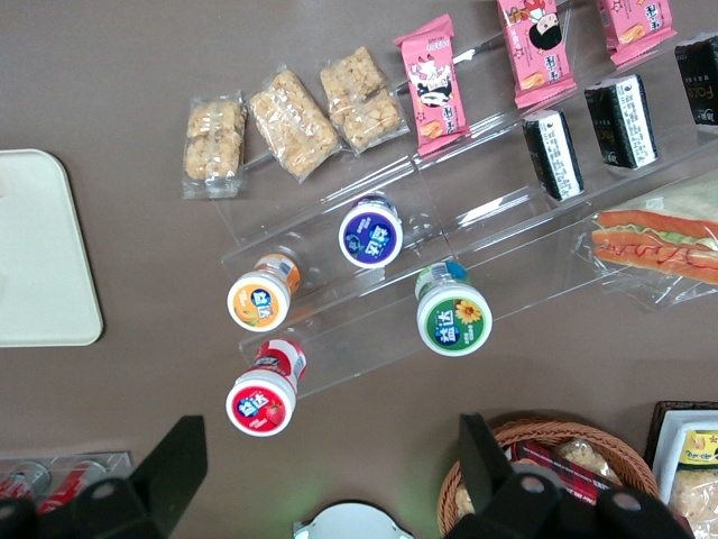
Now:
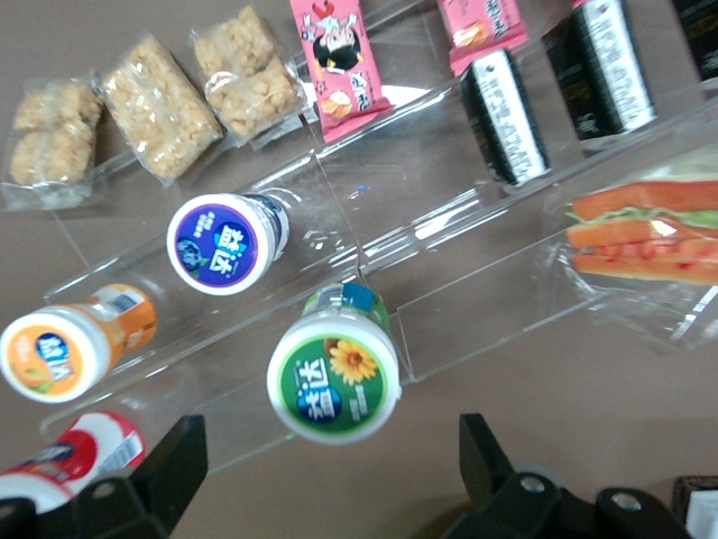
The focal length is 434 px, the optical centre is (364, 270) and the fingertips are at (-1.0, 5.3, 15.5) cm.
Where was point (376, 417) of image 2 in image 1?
[477, 342]
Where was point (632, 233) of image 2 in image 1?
[631, 239]
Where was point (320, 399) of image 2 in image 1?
[448, 331]
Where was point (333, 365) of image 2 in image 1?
[457, 313]
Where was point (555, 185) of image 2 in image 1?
[586, 203]
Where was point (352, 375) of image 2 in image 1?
[467, 319]
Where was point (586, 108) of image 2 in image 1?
[611, 147]
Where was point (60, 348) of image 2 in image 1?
[265, 298]
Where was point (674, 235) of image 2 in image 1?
[655, 244]
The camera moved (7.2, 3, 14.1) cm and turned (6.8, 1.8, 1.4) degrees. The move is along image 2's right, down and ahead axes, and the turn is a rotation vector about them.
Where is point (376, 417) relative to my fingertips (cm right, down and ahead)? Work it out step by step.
Same point in image 1: (477, 342)
Lens distortion: small
With the camera's turn undone = (477, 342) rotated by (-6.8, -1.8, -1.4) degrees = (468, 393)
Disparity in x = 468 - 376 = 92 px
Pixels from centre = 468 - 364 = 104 px
Depth = (focal length * move right - pixels from centre * move ahead) / disparity = (434 * 7.2 - 104 * 14.1) / 92 = (3124.8 - 1466.4) / 92 = 1658.4 / 92 = 18.0 cm
Right of the camera = (x - centre x) * depth / focal length = (376 - 364) * 18.0 / 434 = 0.5 cm
Down from the camera = (y - centre y) * depth / focal length = (417 - 270) * 18.0 / 434 = 6.1 cm
From the fingertips = (right, down, depth) - fingertips = (0.5, 6.1, 18.0) - (-1.0, 5.3, 15.5) = (1.5, 0.8, 2.5) cm
Between the fingers? no
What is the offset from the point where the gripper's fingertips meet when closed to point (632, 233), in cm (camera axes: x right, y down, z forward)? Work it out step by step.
Same point in image 1: (631, 239)
Lens distortion: small
With the camera's turn undone = (631, 239) rotated by (-6.8, -1.8, -1.4) degrees = (612, 284)
Disparity in y = 284 - 233 = 51 px
Pixels from centre = 284 - 270 = 14 px
Depth = (focal length * move down - pixels from centre * move ahead) / disparity = (434 * 3 - 14 * 14.1) / 51 = (1302 - 197.4) / 51 = 1104.6 / 51 = 21.7 cm
Right of the camera: about 13.6 cm
Down from the camera: about -1.9 cm
From the fingertips = (right, down, depth) - fingertips = (13.6, -1.9, 21.7) - (-1.0, 5.3, 15.5) = (14.6, -7.2, 6.2) cm
Between the fingers? no
